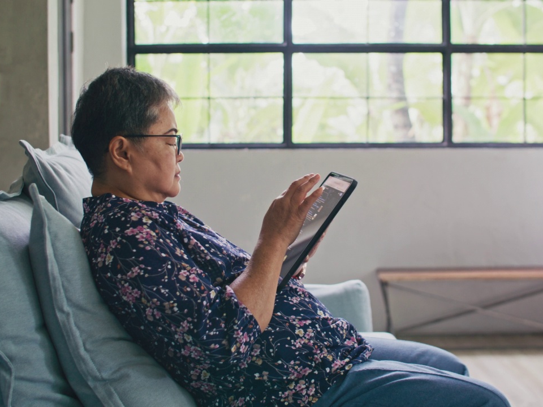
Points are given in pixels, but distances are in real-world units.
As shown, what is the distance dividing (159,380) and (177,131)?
20.7 inches

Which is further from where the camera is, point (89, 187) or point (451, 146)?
point (451, 146)

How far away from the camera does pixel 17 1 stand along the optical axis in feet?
8.31

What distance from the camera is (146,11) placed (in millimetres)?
3395

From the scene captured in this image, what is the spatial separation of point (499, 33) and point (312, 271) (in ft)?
5.78

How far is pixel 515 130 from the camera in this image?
3423mm

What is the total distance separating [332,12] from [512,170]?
1.38m

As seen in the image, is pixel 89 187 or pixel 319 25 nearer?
pixel 89 187

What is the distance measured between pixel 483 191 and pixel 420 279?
0.69 meters

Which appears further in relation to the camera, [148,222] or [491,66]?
[491,66]

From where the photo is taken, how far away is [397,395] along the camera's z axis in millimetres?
1159

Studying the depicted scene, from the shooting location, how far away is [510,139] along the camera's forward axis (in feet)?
11.2

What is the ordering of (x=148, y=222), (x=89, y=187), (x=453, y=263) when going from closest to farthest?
(x=148, y=222) < (x=89, y=187) < (x=453, y=263)

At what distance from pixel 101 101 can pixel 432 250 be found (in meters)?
2.53

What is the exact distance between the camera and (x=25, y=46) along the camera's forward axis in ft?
8.36

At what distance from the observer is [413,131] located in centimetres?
342

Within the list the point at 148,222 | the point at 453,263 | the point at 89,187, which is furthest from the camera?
the point at 453,263

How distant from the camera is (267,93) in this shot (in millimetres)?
3411

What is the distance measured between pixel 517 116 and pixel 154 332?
300cm

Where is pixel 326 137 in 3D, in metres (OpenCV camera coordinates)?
(0.32, -0.39, 3.42)

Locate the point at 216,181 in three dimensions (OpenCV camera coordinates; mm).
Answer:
(-312, -127, 3322)

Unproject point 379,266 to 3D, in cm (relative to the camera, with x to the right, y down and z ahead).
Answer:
(62, 36, 334)

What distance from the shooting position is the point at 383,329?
3333 mm
